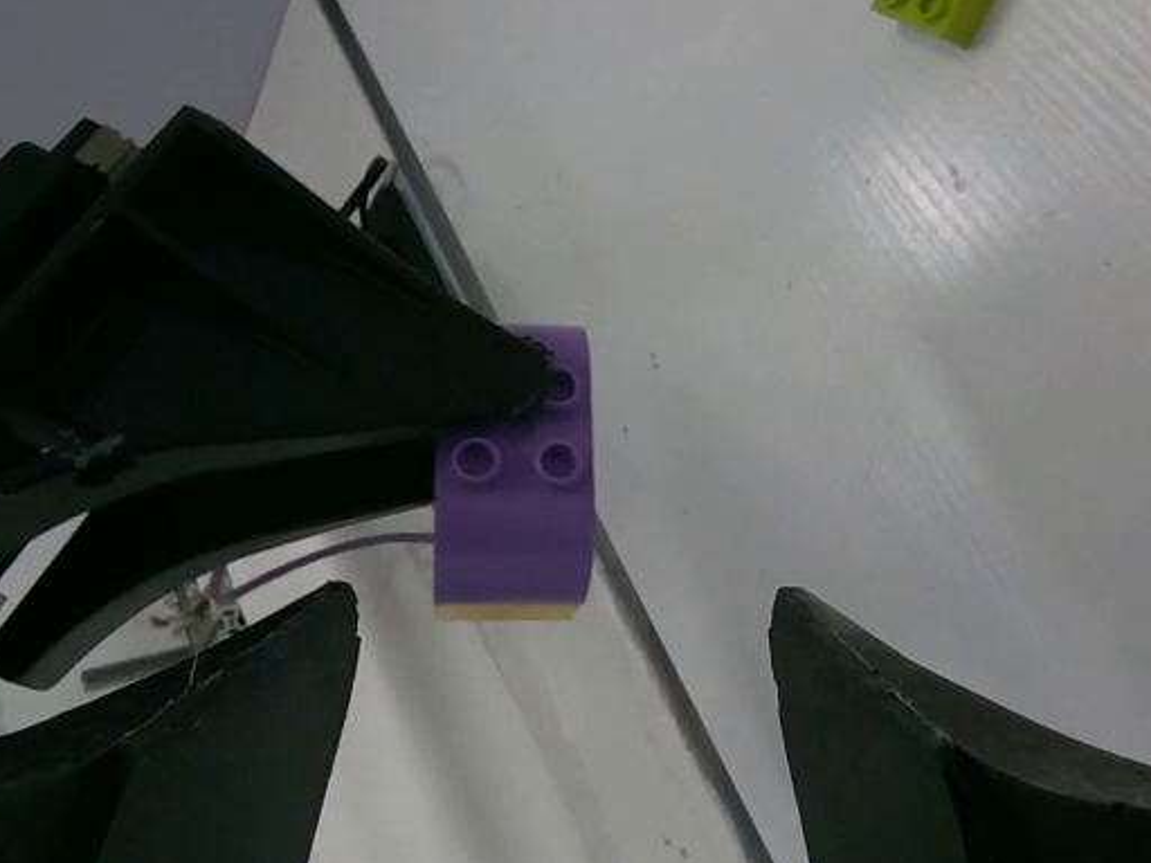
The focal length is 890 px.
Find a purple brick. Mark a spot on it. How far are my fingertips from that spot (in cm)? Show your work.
Where the fingertips would meet: pixel (562, 601), depth ≈ 14.9 cm
Purple brick: pixel (515, 486), depth ≈ 17.2 cm
Forward = object depth − fingertip depth = 17.2 − 14.9 = 2.3 cm
Right of the fingertips ≈ -1.0 cm
Down from the fingertips ≈ -1.9 cm
Total distance = √(forward² + right² + down²) = √(2.3² + (-1.0)² + (-1.9)²) = 3.1 cm
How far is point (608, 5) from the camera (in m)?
0.422
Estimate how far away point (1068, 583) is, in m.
0.296
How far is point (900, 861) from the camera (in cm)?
8.5
